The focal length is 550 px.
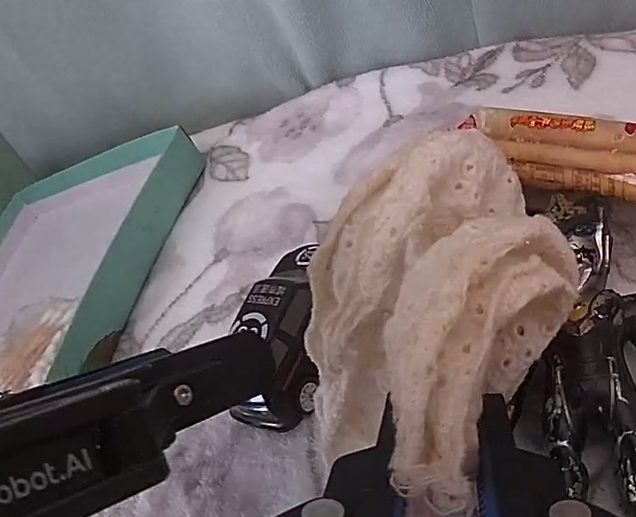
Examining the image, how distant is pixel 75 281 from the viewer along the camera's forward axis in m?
0.330

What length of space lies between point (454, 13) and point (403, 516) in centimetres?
24.8

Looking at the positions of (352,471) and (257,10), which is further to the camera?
(257,10)

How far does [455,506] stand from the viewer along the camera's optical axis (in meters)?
0.091

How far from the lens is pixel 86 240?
357mm

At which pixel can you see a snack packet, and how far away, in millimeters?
(604, 158), 141 millimeters

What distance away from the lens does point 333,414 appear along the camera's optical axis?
0.137 m

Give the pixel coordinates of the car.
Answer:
(277,341)

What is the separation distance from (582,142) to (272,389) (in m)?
0.123

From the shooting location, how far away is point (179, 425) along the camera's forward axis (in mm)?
127

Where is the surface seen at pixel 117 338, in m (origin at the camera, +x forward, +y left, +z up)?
(0.264, 0.104, -0.040)

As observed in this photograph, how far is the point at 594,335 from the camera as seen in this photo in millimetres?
121

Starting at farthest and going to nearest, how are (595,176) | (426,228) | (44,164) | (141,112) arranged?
1. (44,164)
2. (141,112)
3. (595,176)
4. (426,228)

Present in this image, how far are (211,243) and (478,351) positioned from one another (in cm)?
20.1

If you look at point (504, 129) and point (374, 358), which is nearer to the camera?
point (374, 358)

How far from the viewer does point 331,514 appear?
0.256ft

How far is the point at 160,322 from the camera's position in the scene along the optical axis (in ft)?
0.841

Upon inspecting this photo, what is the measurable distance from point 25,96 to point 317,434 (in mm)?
349

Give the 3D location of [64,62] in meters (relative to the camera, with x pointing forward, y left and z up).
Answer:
(0.334, 0.183, 0.132)

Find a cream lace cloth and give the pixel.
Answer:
(445,278)
